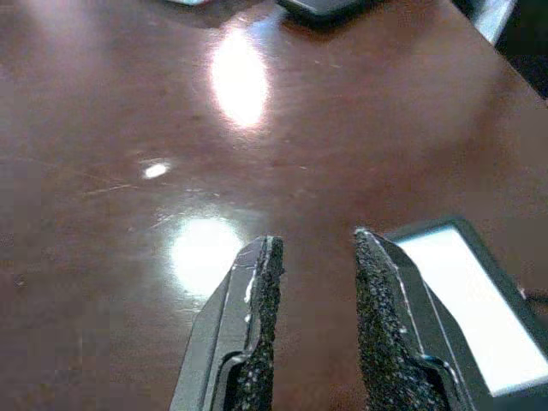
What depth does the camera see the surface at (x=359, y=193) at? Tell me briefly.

In camera coordinates, the surface at (x=359, y=193) has a depth of 21.0 cm.

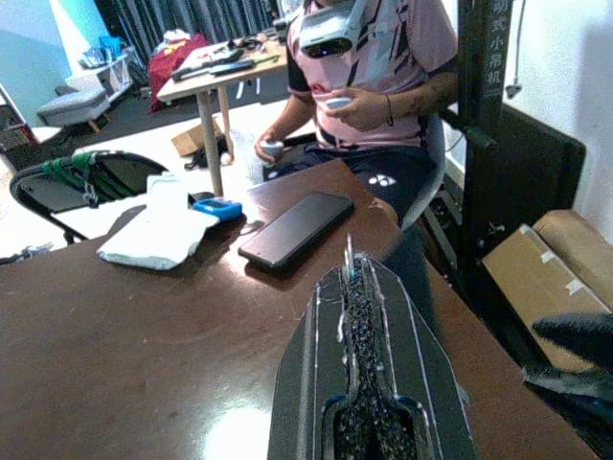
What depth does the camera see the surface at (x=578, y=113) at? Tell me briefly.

In camera coordinates, the surface at (x=578, y=113) has a depth of 88.8 cm.

